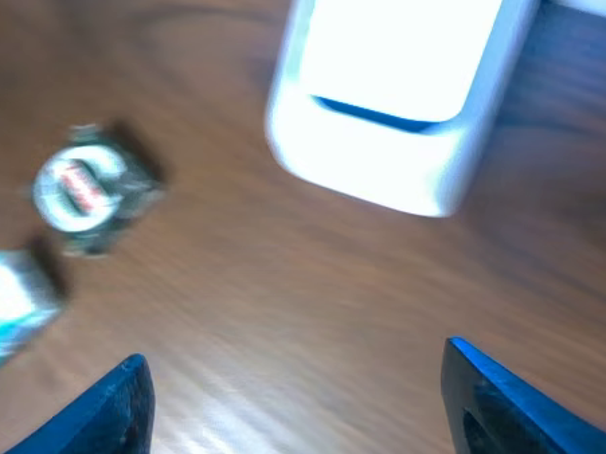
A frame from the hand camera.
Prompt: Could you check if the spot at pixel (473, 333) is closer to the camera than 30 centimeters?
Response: yes

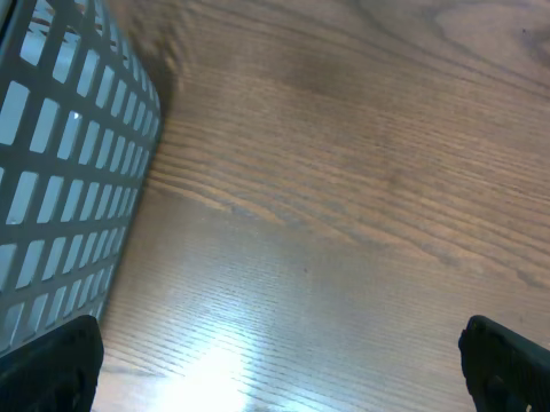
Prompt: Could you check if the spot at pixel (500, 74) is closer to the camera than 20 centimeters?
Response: no

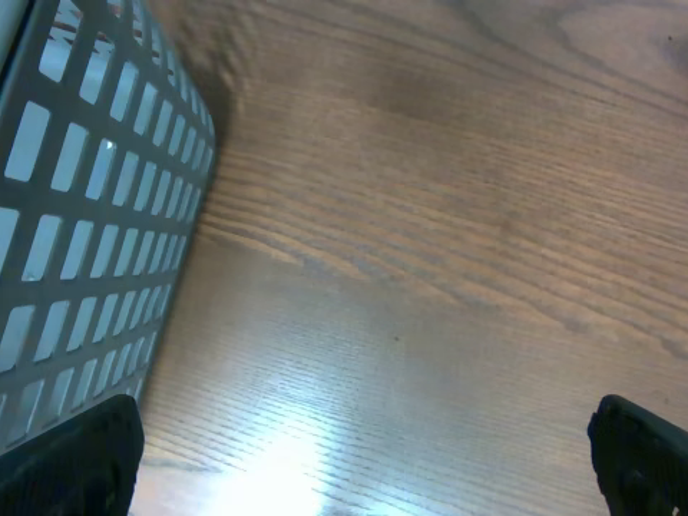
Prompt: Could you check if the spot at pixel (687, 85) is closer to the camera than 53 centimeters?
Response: yes

